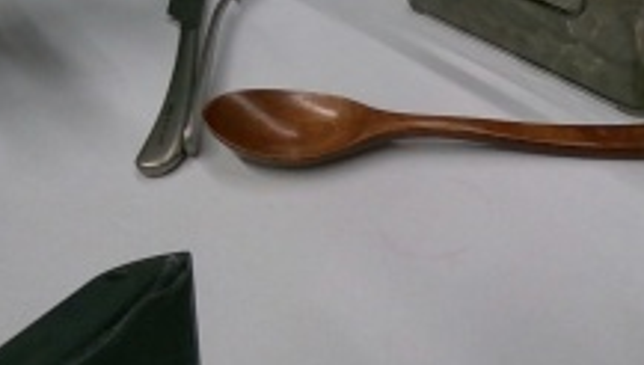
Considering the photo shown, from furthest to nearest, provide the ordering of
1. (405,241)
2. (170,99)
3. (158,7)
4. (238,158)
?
(158,7) > (170,99) > (238,158) > (405,241)

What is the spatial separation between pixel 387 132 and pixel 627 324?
11.2 cm

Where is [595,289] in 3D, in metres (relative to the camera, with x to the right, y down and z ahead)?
(0.081, 0.032, 0.181)

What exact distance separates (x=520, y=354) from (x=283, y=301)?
0.075m

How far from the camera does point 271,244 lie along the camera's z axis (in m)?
0.224

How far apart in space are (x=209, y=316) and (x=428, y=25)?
0.599 feet

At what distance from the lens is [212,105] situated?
26.1 centimetres

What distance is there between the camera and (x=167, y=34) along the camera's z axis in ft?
1.176

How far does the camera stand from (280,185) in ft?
0.808

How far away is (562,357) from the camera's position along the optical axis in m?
0.166

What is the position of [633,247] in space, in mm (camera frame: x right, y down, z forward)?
(97, 20, 189)

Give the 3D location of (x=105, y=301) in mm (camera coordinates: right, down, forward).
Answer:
(-24, 13, 75)

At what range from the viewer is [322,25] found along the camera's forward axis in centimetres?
33.4

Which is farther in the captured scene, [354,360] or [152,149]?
[152,149]

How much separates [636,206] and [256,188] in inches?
5.36

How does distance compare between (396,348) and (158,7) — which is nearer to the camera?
(396,348)

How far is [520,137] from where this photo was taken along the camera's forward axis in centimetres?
22.8

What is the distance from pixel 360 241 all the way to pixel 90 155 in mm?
132

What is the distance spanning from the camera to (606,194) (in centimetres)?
20.8

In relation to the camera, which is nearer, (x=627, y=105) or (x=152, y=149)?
(x=627, y=105)

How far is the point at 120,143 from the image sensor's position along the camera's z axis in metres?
0.289

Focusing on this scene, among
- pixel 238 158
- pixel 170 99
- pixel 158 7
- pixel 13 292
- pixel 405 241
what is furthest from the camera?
pixel 158 7

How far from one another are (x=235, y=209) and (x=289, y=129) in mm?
36
